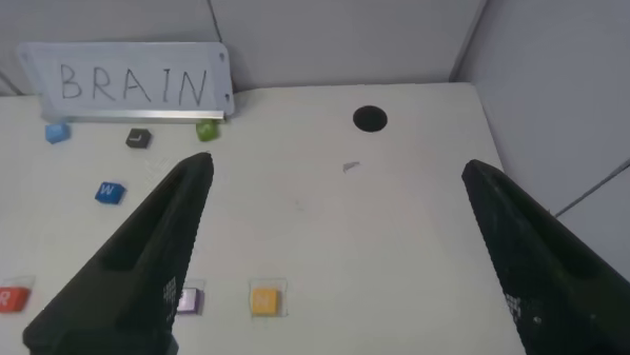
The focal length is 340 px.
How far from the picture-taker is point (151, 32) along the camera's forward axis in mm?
530

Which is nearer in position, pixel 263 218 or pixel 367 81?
pixel 263 218

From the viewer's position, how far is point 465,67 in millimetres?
647

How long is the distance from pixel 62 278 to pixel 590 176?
68.1 cm

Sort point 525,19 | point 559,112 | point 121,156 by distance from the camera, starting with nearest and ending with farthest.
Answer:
point 559,112, point 525,19, point 121,156

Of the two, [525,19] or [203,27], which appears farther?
[203,27]

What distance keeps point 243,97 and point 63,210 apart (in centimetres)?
34.0

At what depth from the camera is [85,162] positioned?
0.558 m

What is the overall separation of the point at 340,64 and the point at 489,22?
25.0cm

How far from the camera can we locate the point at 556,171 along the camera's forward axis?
443 mm

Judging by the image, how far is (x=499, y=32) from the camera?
0.538 meters

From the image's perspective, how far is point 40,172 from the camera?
551 millimetres

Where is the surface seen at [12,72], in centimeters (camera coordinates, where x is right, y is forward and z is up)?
(-53.2, 59.2, 18.5)

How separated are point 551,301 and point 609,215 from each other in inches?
15.42

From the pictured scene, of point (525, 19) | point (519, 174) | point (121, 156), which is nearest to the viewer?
point (525, 19)

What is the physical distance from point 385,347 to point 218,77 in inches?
18.27

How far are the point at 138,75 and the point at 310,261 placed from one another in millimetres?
412

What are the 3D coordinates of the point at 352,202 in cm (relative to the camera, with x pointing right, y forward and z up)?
(5.6, 51.4, -3.8)

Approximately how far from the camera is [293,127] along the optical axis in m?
0.587

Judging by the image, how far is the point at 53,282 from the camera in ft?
1.502

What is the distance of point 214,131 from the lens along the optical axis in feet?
1.866

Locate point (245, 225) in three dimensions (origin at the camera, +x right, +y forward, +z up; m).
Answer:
(-0.100, 0.497, -0.071)

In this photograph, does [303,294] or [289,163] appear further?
[289,163]
